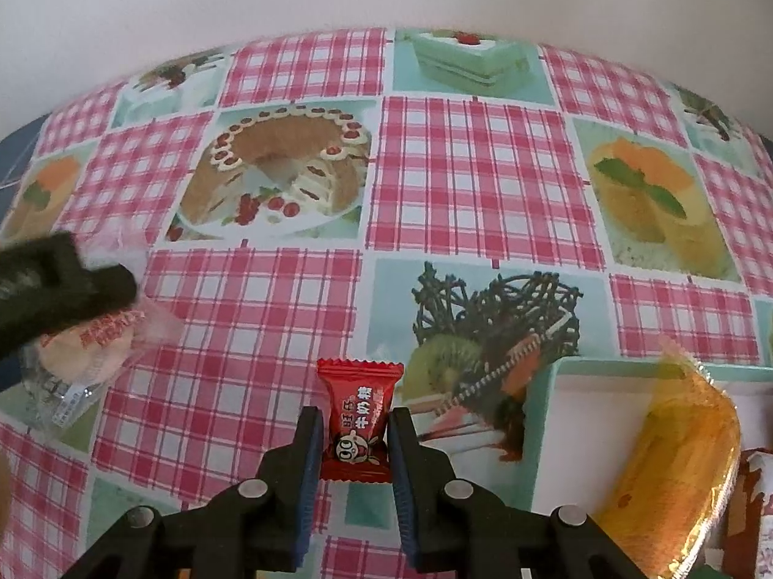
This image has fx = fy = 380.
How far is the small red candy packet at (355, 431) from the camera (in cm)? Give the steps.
Physical size: about 3.9 cm
Endpoints: (352, 482), (360, 361)
Size in the image = sqrt((360 - 352)^2 + (482 - 361)^2) = 121 px
Distance = focal length * physical size / size in the image = 380 * 3.9 / 121 = 12.2 cm
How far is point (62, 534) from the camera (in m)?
0.127
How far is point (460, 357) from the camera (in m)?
0.146
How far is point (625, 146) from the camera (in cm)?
18.0
